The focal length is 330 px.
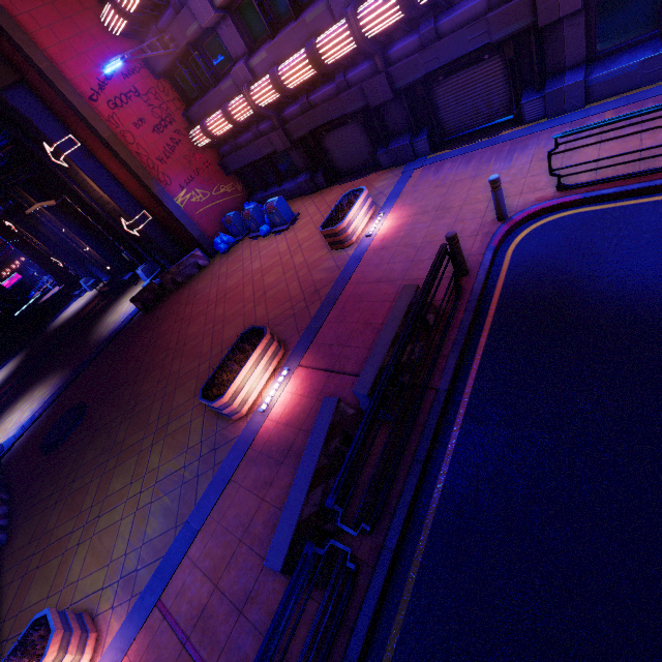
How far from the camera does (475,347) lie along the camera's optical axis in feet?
20.0

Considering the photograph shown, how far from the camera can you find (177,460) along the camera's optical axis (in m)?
7.91

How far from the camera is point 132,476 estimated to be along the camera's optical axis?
839 cm

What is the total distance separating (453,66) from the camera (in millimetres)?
10023

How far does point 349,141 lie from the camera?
44.8ft

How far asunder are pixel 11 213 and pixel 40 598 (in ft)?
97.3

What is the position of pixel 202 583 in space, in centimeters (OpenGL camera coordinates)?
(-215, -422, -552)

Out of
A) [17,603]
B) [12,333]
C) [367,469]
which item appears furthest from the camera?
[12,333]

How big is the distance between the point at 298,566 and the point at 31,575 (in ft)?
28.1

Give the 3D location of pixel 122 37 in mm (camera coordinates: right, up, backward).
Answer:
(-8634, 12147, -13711)

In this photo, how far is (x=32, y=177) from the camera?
58.4 ft

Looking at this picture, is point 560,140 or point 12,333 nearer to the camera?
point 560,140

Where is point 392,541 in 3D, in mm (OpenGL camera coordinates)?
(840, -2874, -4520)

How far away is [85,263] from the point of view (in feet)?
92.7

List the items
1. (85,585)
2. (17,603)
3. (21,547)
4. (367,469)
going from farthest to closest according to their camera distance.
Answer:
(21,547) → (17,603) → (85,585) → (367,469)

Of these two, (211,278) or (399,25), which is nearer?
(399,25)

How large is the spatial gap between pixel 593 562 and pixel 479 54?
39.8 ft

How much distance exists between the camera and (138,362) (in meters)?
13.0

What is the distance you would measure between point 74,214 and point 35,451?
50.8 ft

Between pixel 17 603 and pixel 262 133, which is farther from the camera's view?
pixel 262 133

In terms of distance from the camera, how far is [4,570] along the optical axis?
27.9 ft

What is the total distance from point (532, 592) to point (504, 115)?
12.4 metres

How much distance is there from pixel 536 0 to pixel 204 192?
1431 cm
